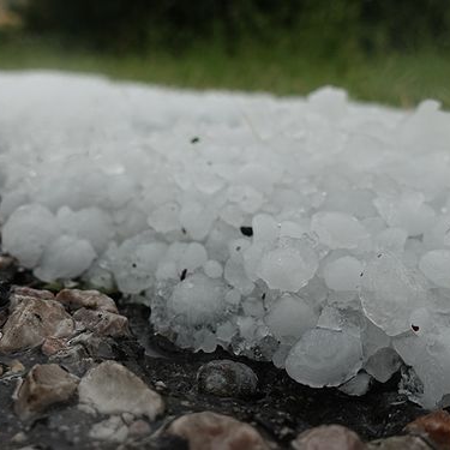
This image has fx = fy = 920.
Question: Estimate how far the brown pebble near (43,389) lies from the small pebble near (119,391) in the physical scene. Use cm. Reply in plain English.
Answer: The small pebble near (119,391) and the brown pebble near (43,389) sit about 1 centimetre from each other.

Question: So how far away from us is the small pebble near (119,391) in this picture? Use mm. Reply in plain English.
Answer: Relative to the camera, the small pebble near (119,391) sits at a depth of 139 millimetres.

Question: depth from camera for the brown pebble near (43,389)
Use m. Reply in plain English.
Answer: The camera is separated from the brown pebble near (43,389) by 0.14 metres.

